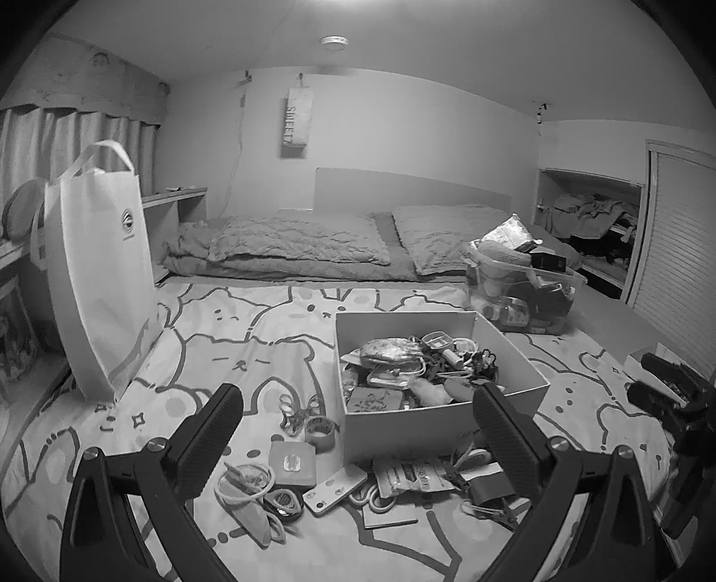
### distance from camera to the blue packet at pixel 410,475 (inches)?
12 inches.

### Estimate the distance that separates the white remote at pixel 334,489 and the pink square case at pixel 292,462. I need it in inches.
3 inches.

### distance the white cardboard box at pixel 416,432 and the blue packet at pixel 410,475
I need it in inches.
2 inches.

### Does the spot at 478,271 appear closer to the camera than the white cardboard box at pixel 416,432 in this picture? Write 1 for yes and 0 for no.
0

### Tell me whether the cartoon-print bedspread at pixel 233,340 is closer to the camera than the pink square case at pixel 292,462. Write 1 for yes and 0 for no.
0

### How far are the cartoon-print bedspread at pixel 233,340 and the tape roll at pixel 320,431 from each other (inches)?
13 inches.

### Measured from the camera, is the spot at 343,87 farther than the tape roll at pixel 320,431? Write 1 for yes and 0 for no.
1

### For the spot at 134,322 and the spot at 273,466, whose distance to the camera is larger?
The spot at 134,322.

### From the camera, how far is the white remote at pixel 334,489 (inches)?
11 inches.

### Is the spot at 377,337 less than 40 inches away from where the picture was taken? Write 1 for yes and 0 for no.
1

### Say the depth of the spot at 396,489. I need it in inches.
11 inches.

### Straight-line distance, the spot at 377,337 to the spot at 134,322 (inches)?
19 inches.

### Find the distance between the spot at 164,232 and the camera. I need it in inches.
34 inches.

